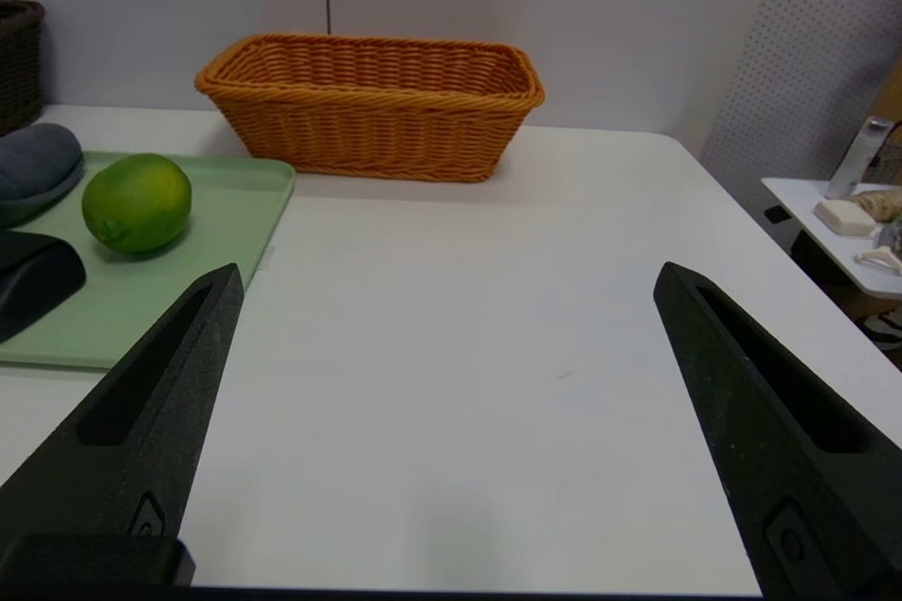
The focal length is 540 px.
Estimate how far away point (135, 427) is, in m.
0.07
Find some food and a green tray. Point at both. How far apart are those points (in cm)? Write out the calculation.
Food: pixel (138, 193), depth ≈ 34.6 cm
Green tray: pixel (82, 336), depth ≈ 31.2 cm
Gap in the image plane ≈ 9.2 cm
Depth gap = 34.6 − 31.2 = 3.4 cm
Straight-line distance = √(gap in the image plane² + depth gap²) = √(9.2² + 3.4²) = 9.8 cm
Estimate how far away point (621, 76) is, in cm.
58.2
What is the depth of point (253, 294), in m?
0.35
